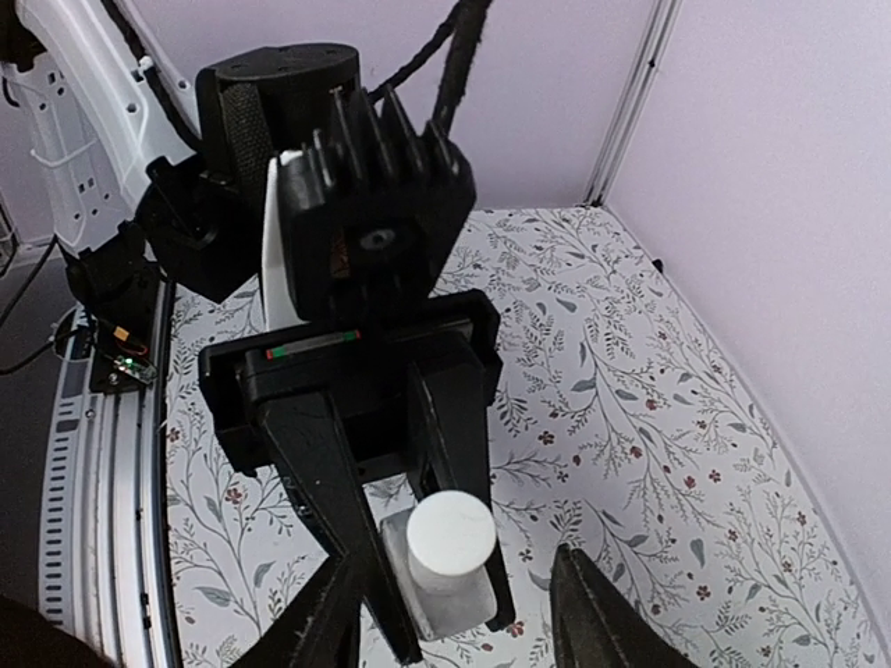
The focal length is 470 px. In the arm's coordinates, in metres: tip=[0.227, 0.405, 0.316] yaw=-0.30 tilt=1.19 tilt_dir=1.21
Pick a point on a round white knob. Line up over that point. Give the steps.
Round white knob: at (450, 532)
Spot straight below the gripper: (453, 573)
Gap right in the picture ~ -0.003 m
Gap up in the picture ~ 0.003 m
Picture right, in the arm's axes = (cos(yaw), sin(yaw)) = (cos(-0.30), sin(-0.30)) = (0.955, -0.296)
Picture up, in the arm's axes = (-sin(yaw), cos(yaw)) = (0.296, 0.955)
Move = gap right * picture right + gap up * picture up = -0.003 * (0.955, -0.296) + 0.003 * (0.296, 0.955) = (-0.002, 0.004) m
New position = tip + move = (0.227, 0.405) + (-0.002, 0.004) = (0.225, 0.409) m
Distance to move = sqrt((-0.002)**2 + 0.004**2) = 0.004 m
Lined up before the move (within 0.02 m)? 0.004 < 0.02, so yes
